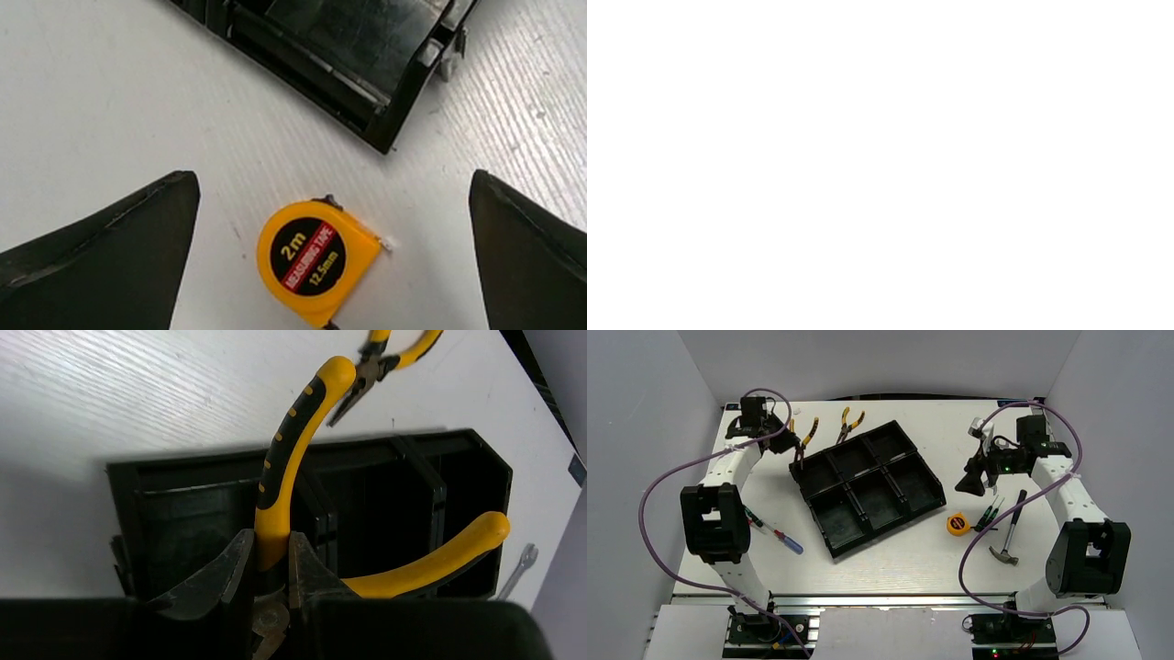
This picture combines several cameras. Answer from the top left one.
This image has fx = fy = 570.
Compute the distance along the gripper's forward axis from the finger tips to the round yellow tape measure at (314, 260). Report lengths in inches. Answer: about 1.8 in
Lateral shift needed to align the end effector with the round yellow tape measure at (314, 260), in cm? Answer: left 1.5 cm
